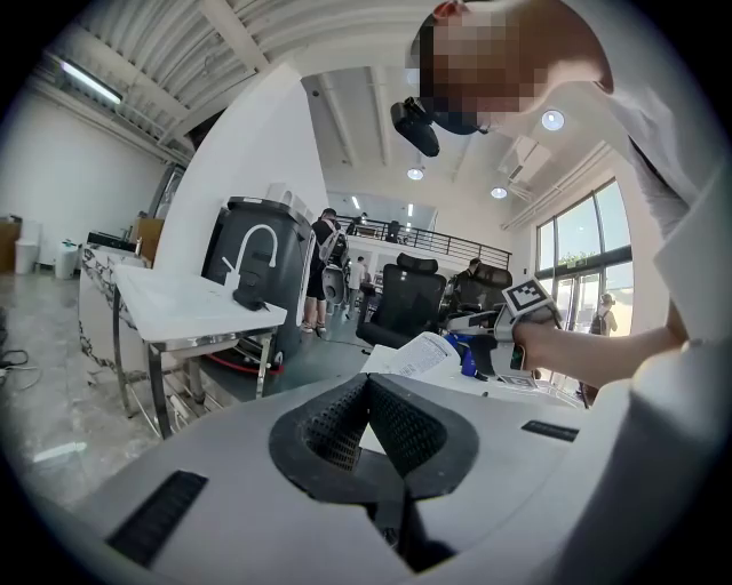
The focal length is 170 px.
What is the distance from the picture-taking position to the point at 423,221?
7.136m

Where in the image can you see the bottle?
(418, 355)

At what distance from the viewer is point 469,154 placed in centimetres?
454.4

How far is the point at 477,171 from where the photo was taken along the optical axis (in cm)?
509.6

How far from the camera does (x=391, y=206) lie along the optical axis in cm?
717.0

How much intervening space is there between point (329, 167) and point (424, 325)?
26.056 feet

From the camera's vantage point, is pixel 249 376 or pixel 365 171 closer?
pixel 249 376

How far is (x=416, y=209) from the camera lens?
22.599ft

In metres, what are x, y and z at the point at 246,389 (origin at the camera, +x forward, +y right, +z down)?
(0.743, -0.630, 0.533)

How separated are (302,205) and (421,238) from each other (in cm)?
526.8

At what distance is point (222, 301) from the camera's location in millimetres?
575

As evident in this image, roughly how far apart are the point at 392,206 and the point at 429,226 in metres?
1.858

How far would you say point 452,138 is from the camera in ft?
13.899

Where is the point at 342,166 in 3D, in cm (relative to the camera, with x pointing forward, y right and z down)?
(647.3, -93.6, -533.4)

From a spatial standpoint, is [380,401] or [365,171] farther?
[365,171]

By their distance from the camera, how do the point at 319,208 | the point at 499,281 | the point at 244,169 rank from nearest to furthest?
1. the point at 499,281
2. the point at 244,169
3. the point at 319,208

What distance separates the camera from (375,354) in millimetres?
508

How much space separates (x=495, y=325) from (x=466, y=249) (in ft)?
24.048
